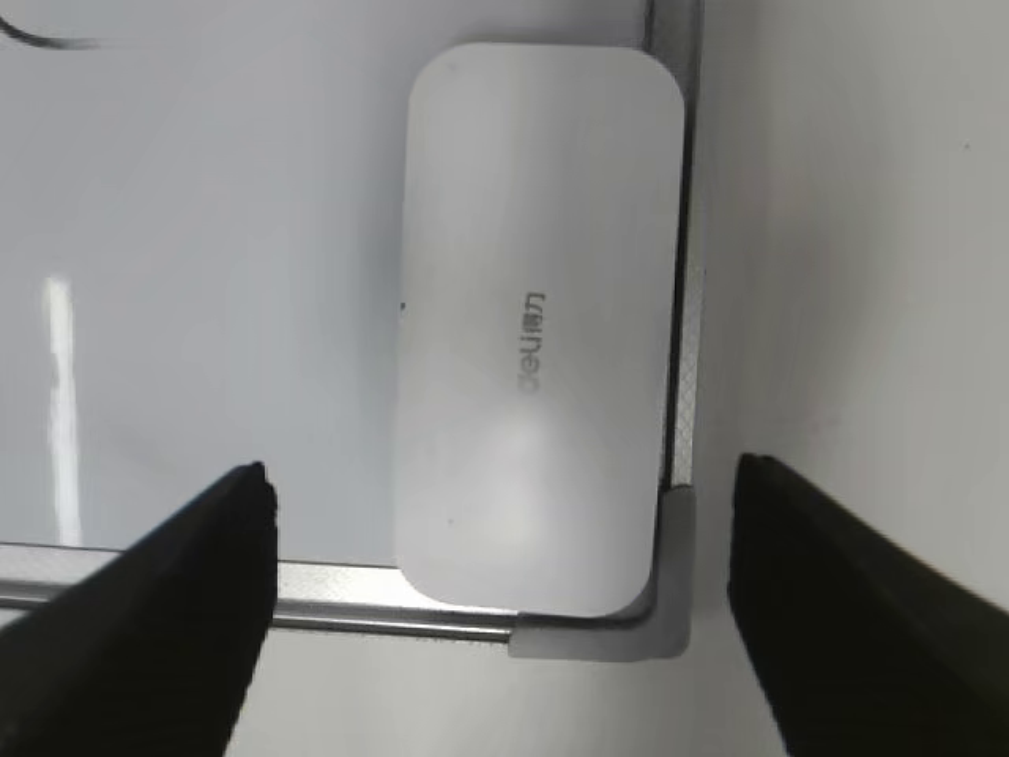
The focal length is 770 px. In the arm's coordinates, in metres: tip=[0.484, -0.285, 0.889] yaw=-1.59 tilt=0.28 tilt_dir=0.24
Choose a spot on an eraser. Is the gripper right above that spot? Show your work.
Eraser: pixel (536, 316)
Going straight down, the gripper lands at: (513, 427)
Gap right in the image ≈ 0.005 m
Gap up in the image ≈ 0.025 m
Image right, in the arm's axes = (cos(yaw), sin(yaw)) = (cos(-1.59), sin(-1.59)) = (-0.019, -1.000)
Image up, in the arm's axes = (-sin(yaw), cos(yaw)) = (1.000, -0.019)
Move = gap right × image right + gap up × image up = 0.005 × (-0.019, -1.000) + 0.025 × (1.000, -0.019) = (0.025, -0.005) m
New position = tip + move = (0.484, -0.285) + (0.025, -0.005) = (0.509, -0.290) m
Length of the move = √(0.025² + (-0.005)²) = 0.025 m
Lined up (within 0.02 m)? 0.025 ≥ 0.02, so no
